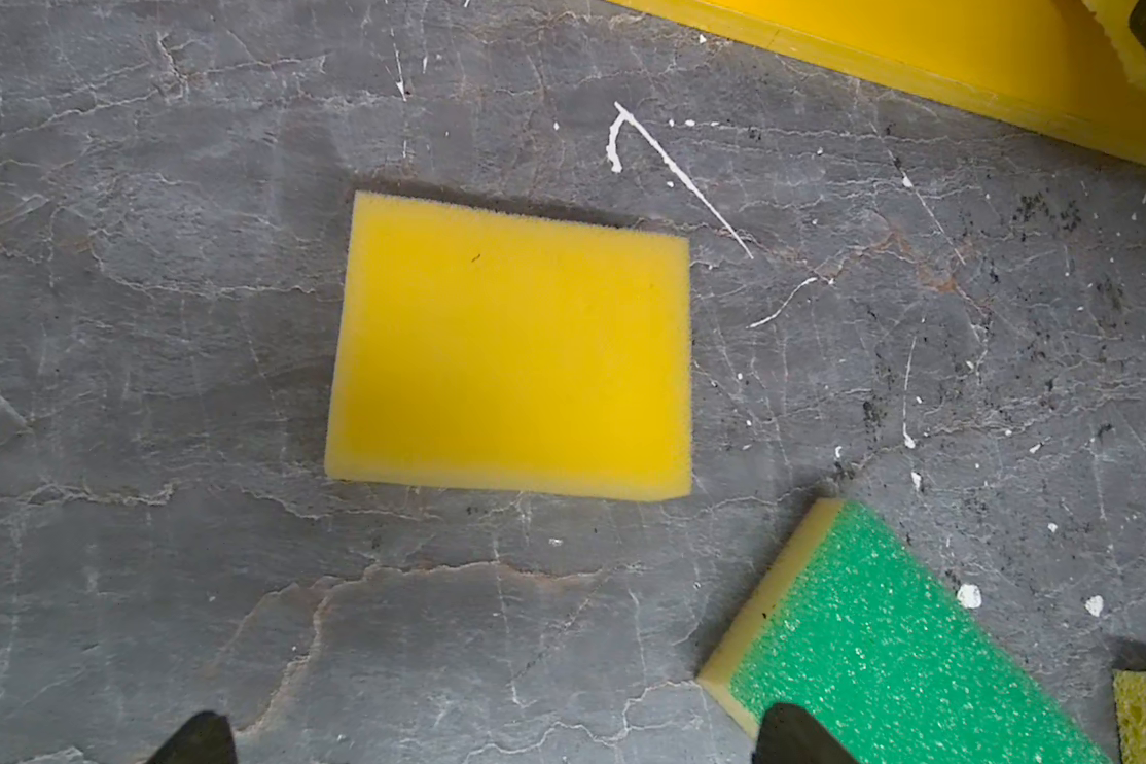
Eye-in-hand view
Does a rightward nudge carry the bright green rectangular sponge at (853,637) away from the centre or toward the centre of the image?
Away from the centre

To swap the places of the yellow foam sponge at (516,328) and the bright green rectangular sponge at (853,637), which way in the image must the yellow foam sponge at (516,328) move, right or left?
Right

